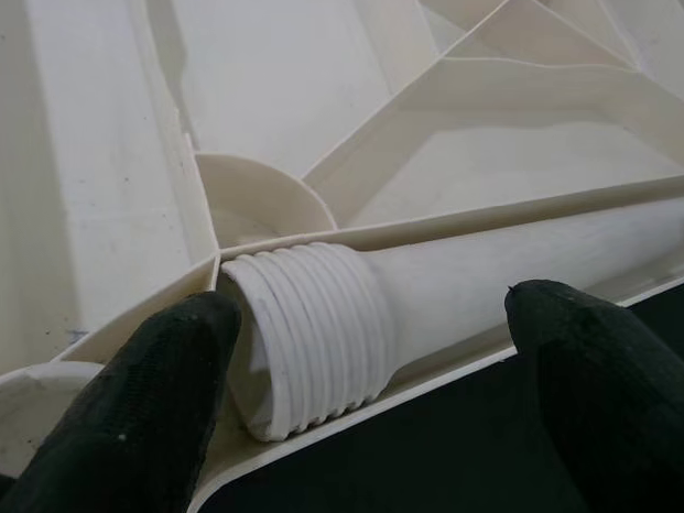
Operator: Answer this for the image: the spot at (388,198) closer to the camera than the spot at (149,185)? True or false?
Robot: False
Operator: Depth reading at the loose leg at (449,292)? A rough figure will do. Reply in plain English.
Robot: The camera is 132 mm from the loose leg at (449,292).
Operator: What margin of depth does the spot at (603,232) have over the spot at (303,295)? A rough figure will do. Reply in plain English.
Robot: It's 73 mm deeper.
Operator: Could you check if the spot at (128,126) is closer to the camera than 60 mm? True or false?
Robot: False
